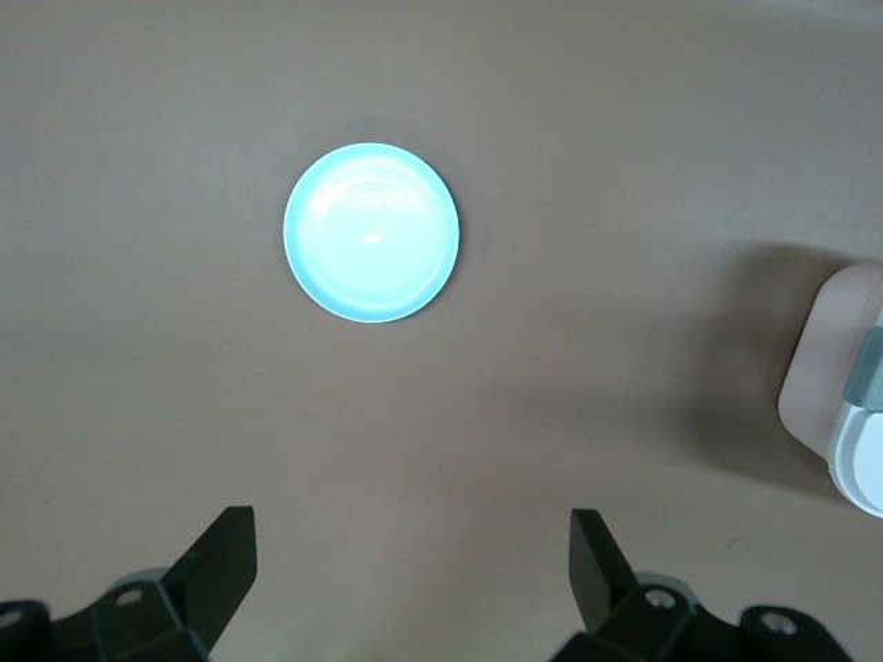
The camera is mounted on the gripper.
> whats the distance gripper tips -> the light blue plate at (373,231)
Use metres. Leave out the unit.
0.444
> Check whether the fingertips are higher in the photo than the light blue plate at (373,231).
no
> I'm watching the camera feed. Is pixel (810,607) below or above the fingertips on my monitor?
below
